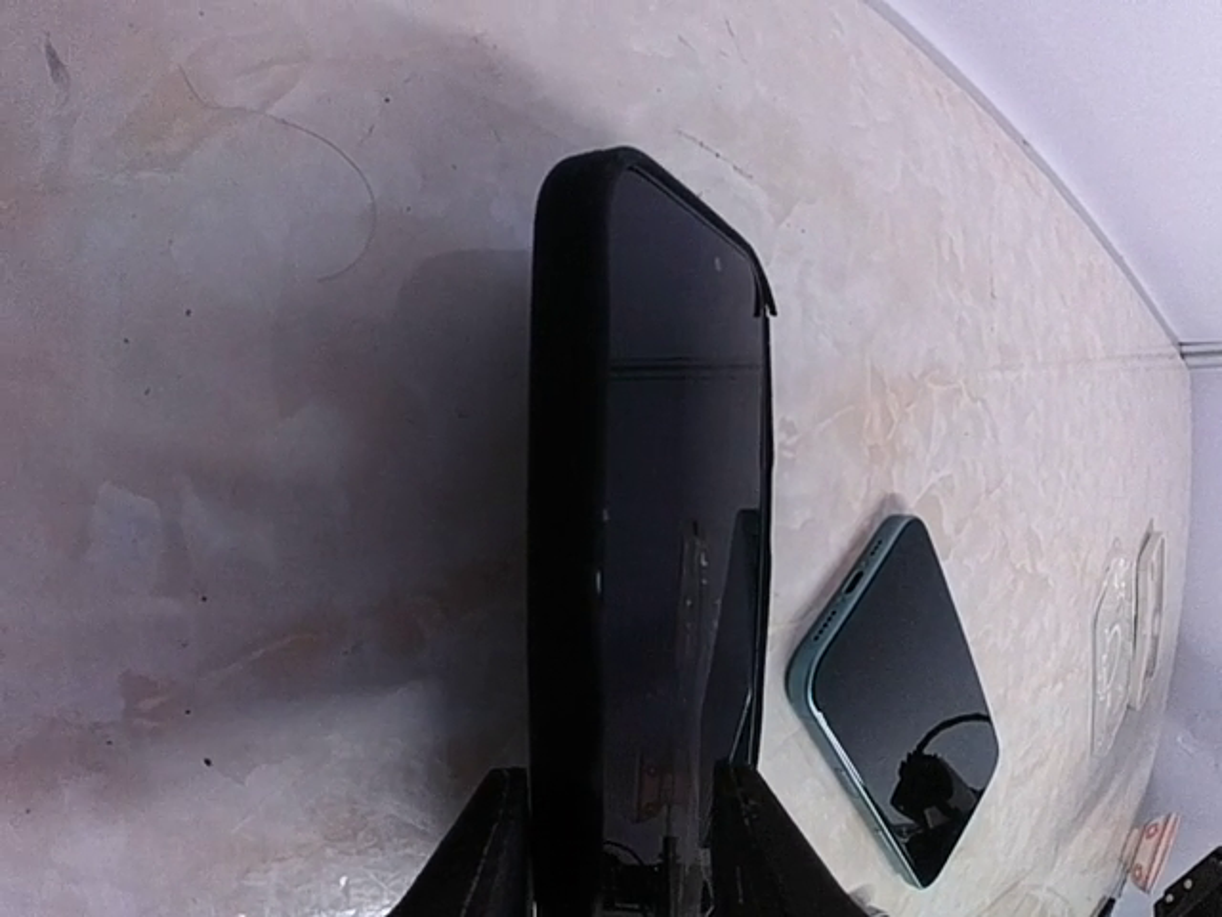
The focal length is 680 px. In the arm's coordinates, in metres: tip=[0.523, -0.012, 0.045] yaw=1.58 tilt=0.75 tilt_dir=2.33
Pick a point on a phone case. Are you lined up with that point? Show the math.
Phone case: at (569, 297)
Where the gripper would land, going straight down: (622, 793)
Error right in the picture ≈ -0.013 m
Error up in the picture ≈ 0.070 m
Picture right, in the arm's axes = (cos(yaw), sin(yaw)) = (cos(1.58), sin(1.58)) = (-0.009, 1.000)
Picture up, in the arm's axes = (-sin(yaw), cos(yaw)) = (-1.000, -0.009)
Move = error right * picture right + error up * picture up = -0.013 * (-0.009, 1.000) + 0.070 * (-1.000, -0.009) = (-0.070, -0.014) m
Target = tip + move = (0.523, -0.012) + (-0.070, -0.014) = (0.453, -0.026) m
Length of the move = sqrt((-0.070)^2 + (-0.014)^2) = 0.071 m
Lined up (within 0.02 m)? 0.071 >= 0.02, so no
